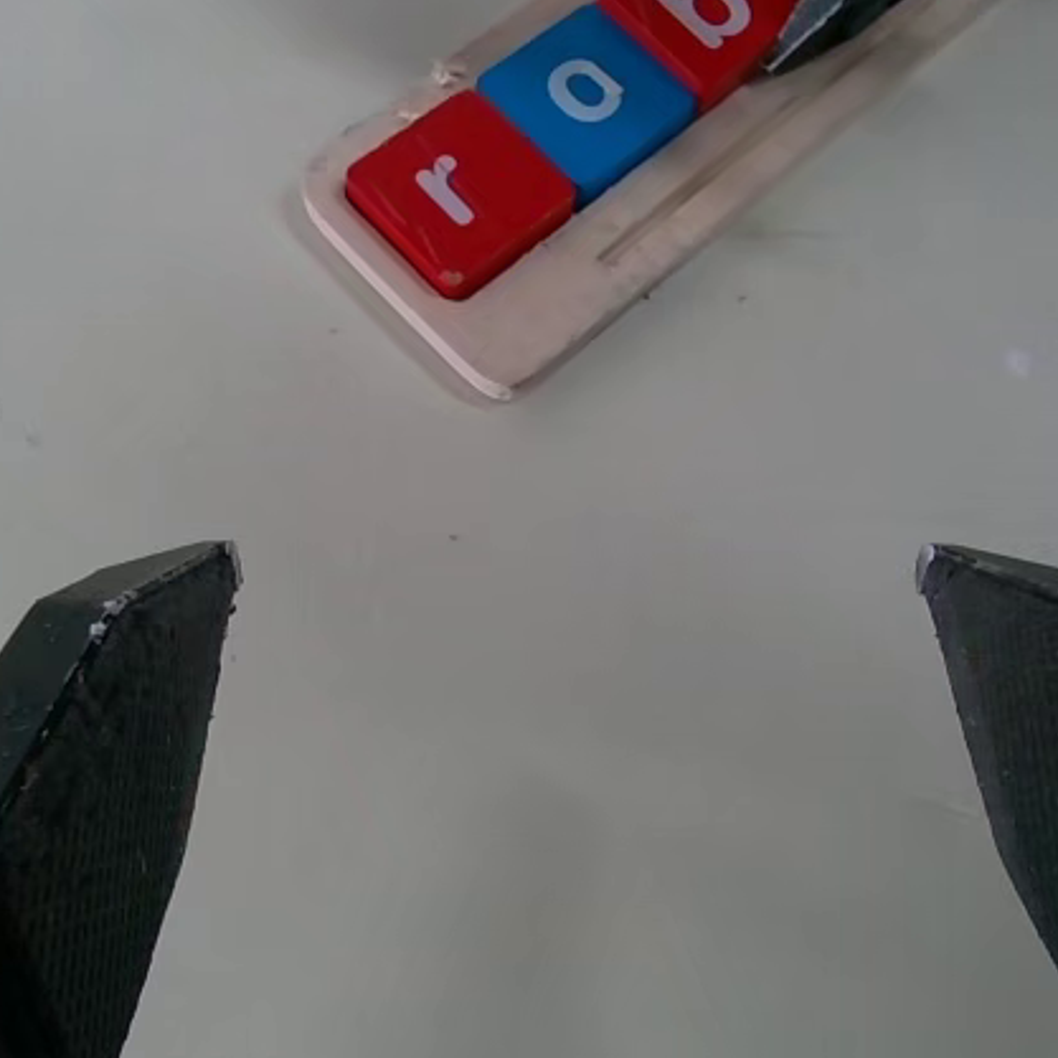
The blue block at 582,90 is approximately 3.0 centimetres in width.
